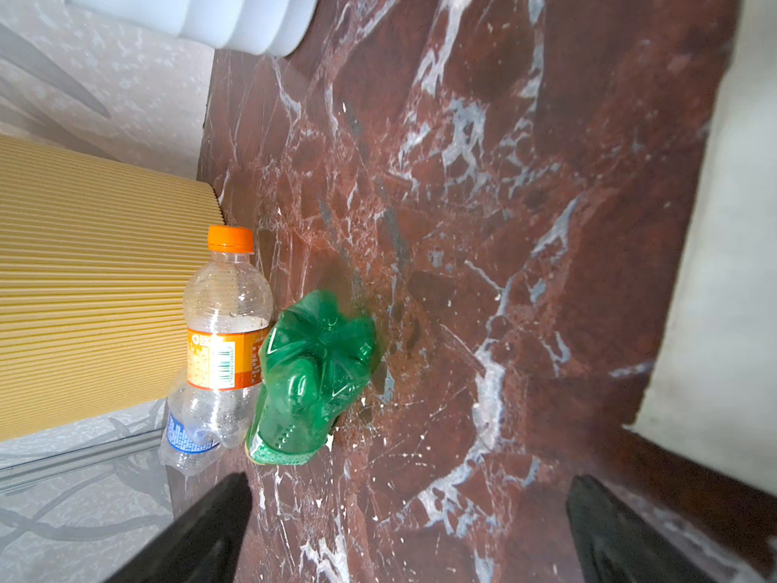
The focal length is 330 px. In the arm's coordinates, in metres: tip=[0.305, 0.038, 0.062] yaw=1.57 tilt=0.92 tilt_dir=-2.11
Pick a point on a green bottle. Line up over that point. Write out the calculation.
Green bottle: at (316, 353)
Spot straight below the gripper: (500, 434)
Gap right in the image ≈ -0.074 m
Gap up in the image ≈ 0.025 m
Image right, in the arm's axes = (cos(yaw), sin(yaw)) = (cos(1.57), sin(1.57)) = (0.001, 1.000)
Image up, in the arm's axes = (-sin(yaw), cos(yaw)) = (-1.000, 0.001)
Move = gap right · image right + gap up · image up = -0.074 · (0.001, 1.000) + 0.025 · (-1.000, 0.001) = (-0.025, -0.074) m
New position = tip + move = (0.305, 0.038) + (-0.025, -0.074) = (0.280, -0.036) m
Distance to move = √((-0.025)² + (-0.074)²) = 0.078 m
Lined up before the move (within 0.02 m)? 0.078 ≥ 0.02, so no
